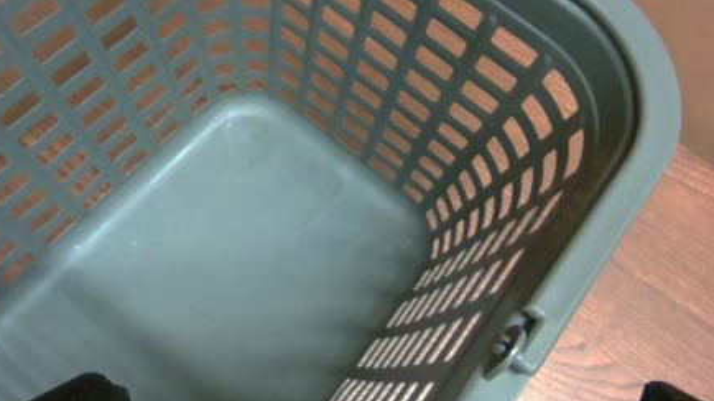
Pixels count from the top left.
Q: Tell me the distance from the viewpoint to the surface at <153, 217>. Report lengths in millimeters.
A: 437 mm
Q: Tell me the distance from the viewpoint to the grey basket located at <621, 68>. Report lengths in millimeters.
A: 216 mm
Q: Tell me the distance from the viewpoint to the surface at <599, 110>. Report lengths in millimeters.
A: 231 mm
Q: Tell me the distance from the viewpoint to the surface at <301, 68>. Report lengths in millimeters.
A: 424 mm
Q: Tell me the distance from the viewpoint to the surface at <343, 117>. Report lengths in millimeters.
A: 435 mm
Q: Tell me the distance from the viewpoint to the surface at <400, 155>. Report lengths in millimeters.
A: 420 mm
